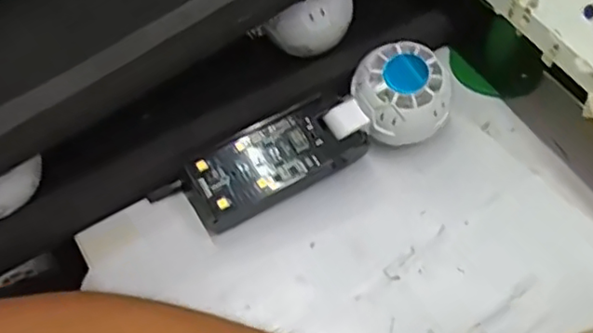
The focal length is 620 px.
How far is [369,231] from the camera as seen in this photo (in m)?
0.373

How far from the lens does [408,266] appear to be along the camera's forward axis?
0.358 metres

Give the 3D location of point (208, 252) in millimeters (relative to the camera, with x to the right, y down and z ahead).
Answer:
(-52, 52, 379)

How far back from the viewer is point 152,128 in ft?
1.257

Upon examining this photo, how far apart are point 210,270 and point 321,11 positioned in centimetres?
17.9

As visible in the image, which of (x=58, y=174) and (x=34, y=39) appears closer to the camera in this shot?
(x=58, y=174)

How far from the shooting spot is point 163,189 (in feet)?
1.295

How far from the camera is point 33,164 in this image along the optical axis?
355 mm

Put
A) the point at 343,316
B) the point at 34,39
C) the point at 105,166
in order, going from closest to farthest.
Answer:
the point at 343,316
the point at 105,166
the point at 34,39

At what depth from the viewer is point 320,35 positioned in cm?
42.4

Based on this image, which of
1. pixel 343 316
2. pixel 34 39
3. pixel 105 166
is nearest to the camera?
pixel 343 316

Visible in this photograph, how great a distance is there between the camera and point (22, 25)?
424 mm

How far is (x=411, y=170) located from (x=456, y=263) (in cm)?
7.0

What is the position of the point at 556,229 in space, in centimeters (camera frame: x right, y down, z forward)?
(15.9, 3.9, 36.8)

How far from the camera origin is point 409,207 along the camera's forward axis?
0.379 m

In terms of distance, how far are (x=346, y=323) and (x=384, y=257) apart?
0.150 ft

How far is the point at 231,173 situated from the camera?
0.375m

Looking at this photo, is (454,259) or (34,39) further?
(34,39)

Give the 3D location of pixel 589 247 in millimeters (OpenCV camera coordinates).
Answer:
(178, 49, 361)

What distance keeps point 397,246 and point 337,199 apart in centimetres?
4.9

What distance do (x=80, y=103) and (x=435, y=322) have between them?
0.218 m

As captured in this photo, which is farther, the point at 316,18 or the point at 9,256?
the point at 316,18

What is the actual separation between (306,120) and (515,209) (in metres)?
0.142
